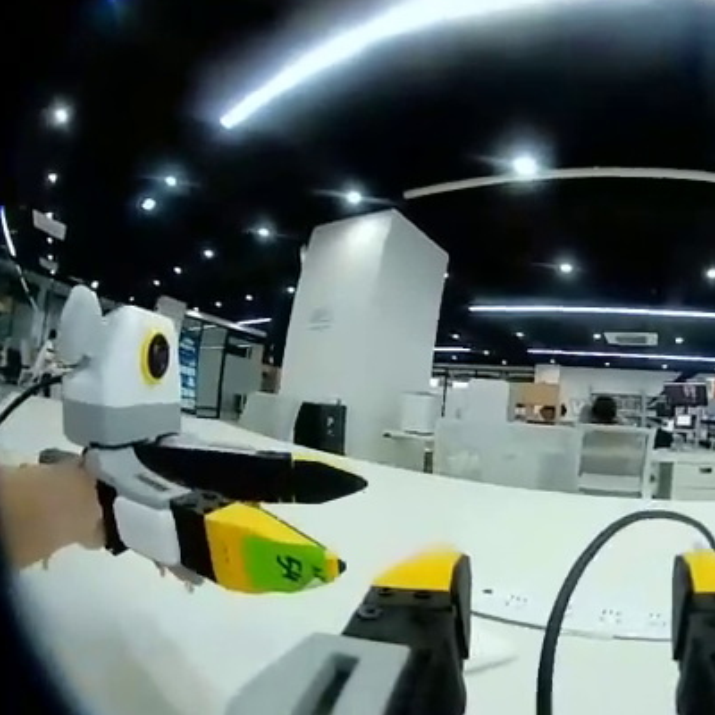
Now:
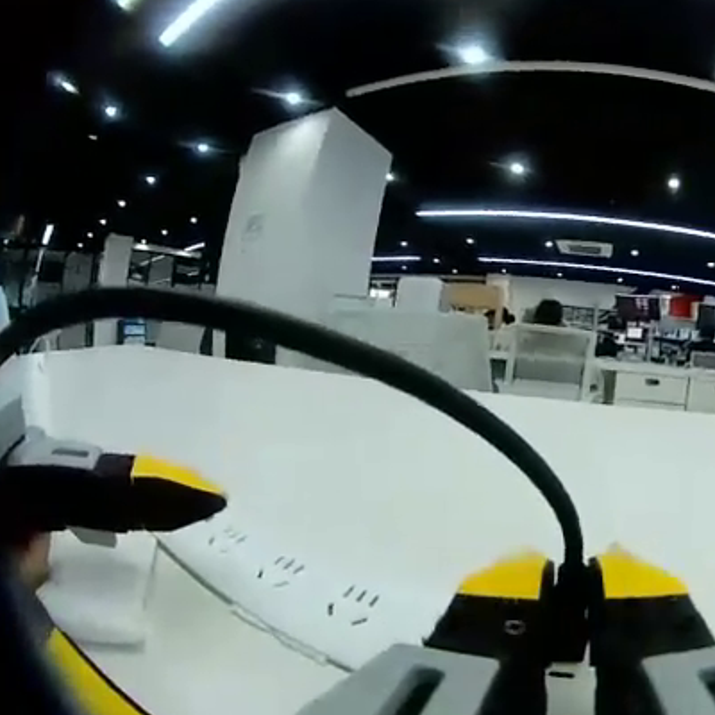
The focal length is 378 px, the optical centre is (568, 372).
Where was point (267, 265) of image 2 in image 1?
[335, 357]
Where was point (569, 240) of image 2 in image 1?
[616, 332]
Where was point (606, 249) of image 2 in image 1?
[652, 338]
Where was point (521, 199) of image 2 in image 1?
[569, 294]
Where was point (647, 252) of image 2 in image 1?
[691, 339]
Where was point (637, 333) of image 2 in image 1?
[686, 420]
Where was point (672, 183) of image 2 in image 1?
[711, 273]
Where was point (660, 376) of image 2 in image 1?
[712, 464]
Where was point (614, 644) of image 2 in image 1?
on the gripper
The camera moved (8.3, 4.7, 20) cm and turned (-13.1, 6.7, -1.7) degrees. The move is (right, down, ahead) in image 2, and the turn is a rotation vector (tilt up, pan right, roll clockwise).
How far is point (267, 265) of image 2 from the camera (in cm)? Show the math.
In image 1: (335, 357)
Lens distortion: too large to triangulate
Depth: about 186.1 cm
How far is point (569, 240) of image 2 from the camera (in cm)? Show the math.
In image 1: (616, 332)
Lens distortion: small
With the camera's turn undone = (616, 332) rotated by (13.1, -6.7, 1.7) degrees = (575, 242)
Shift in x = 575 - 569 = 6 px, too small to triangulate
Depth: about 475.8 cm
